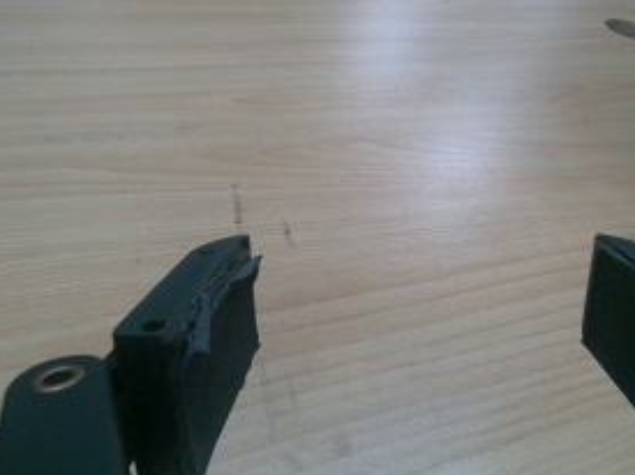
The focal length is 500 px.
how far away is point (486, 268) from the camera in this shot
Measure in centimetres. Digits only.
22.2
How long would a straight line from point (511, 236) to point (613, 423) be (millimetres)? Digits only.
97
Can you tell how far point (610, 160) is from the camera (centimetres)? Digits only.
29.2
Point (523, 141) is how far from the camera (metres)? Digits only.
0.301
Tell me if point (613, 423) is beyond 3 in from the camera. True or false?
true
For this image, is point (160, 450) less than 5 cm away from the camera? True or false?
false
